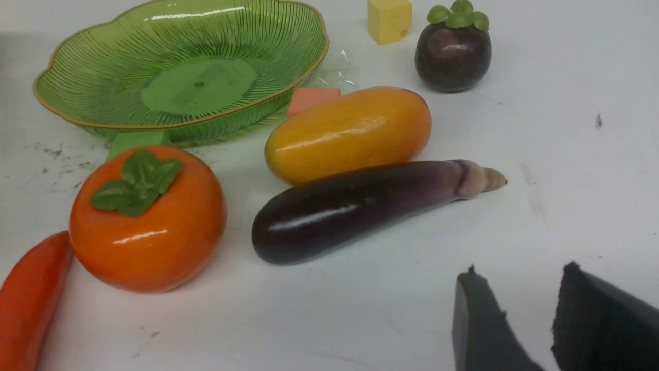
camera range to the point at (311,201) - 0.263 meters
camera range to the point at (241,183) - 0.334 meters
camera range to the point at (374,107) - 0.290 meters
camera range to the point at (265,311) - 0.254 meters
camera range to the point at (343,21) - 0.524 meters
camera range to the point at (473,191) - 0.295 meters
